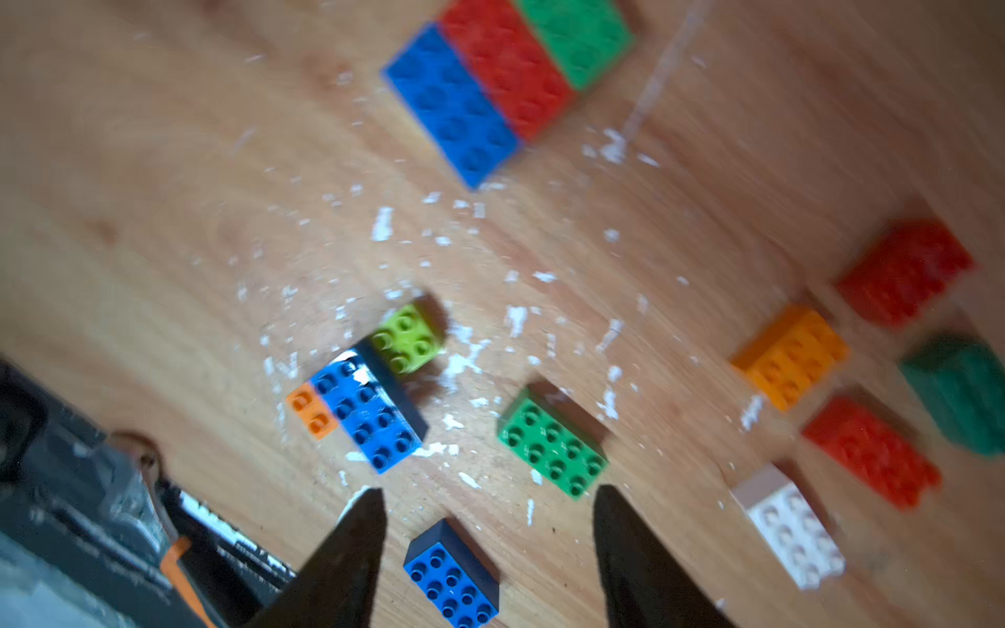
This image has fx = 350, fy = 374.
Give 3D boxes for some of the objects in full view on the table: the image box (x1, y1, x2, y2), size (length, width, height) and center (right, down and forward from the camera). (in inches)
1. orange toy brick: [732, 305, 850, 411]; [1.9, 1.4, 0.8]; [6.5, 0.9, 8.4] in

